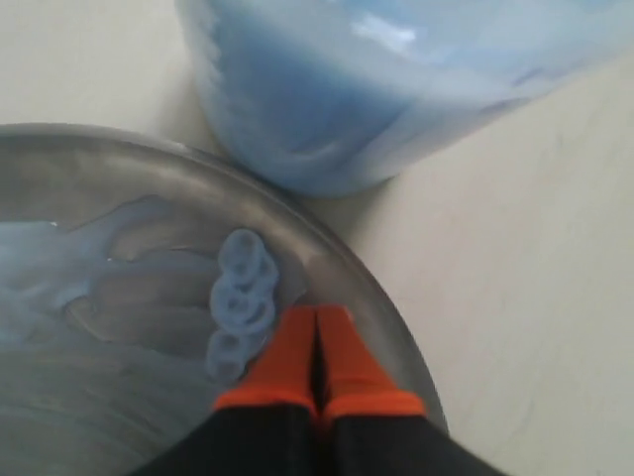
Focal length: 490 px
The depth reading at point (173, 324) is 0.171 m.
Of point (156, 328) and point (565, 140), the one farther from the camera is point (565, 140).
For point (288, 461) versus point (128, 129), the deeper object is point (128, 129).
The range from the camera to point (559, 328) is 0.192 m.
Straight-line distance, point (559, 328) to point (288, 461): 0.165 m.
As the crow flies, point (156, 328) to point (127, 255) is 0.027 m.
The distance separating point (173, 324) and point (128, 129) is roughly 0.072 m.
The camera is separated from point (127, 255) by 0.171 m.
